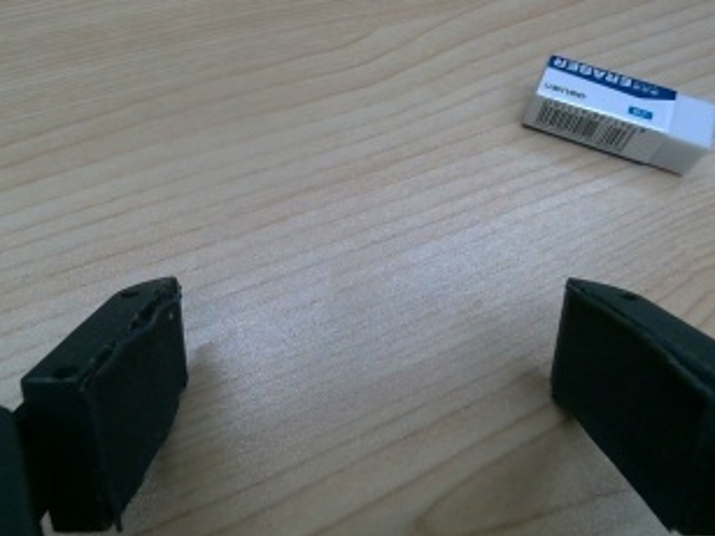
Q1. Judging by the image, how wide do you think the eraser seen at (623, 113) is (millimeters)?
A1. approx. 20 mm

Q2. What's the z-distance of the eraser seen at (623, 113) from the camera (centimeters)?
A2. approx. 12.5 cm

